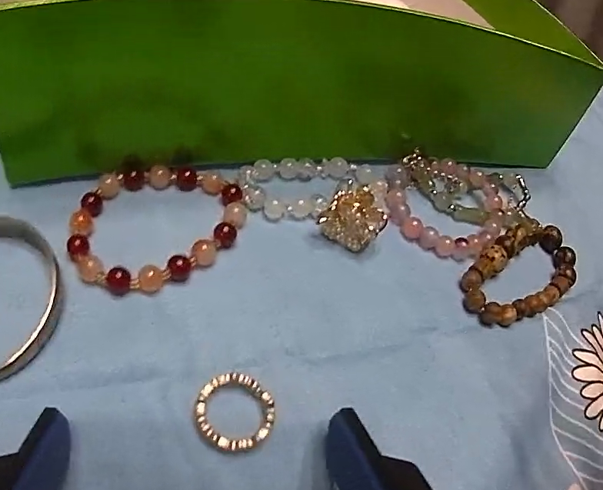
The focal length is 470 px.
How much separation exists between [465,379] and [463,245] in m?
0.056

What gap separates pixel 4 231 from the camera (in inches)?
5.37

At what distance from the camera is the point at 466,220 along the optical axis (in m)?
0.201

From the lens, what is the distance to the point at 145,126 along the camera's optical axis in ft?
0.499

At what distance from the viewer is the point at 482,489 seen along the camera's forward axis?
0.129 m

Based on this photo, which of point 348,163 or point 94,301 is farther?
point 348,163

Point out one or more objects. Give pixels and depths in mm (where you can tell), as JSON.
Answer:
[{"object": "green box", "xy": [274, 75], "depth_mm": 152}, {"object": "gold charm", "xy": [351, 218], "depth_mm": 166}, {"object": "red-and-pink bead bracelet", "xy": [155, 232]}, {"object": "small sparkly ring", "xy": [234, 413]}, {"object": "brown wooden bead bracelet", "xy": [517, 282]}]

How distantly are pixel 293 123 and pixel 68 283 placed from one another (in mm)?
98

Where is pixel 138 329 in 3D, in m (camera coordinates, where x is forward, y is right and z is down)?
(0.132, -0.048, 0.025)

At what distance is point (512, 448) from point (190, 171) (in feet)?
0.497

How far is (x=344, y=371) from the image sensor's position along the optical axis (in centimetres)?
14.2

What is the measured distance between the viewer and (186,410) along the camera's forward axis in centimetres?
12.1

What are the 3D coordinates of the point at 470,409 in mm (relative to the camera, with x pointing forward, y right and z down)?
(145, 59, 53)

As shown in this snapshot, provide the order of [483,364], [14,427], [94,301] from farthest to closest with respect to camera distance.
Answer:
[483,364] > [94,301] > [14,427]

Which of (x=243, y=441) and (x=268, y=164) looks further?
(x=268, y=164)

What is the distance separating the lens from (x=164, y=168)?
16.7cm

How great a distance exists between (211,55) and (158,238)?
2.50 inches

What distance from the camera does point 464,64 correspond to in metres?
0.170
